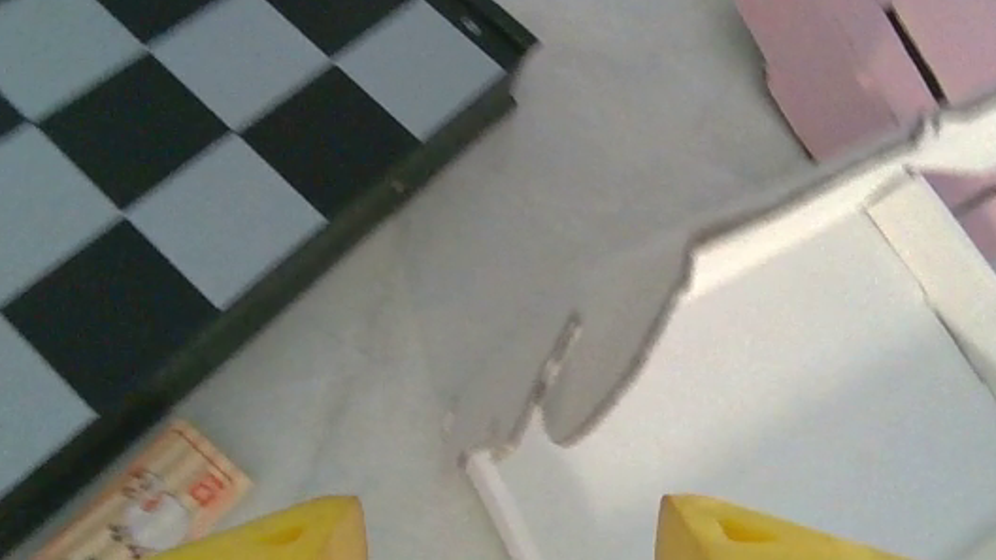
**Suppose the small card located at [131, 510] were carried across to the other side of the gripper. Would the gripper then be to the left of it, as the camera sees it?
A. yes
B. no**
A

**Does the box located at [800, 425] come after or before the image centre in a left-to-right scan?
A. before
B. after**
B

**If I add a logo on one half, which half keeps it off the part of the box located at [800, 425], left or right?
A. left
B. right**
A

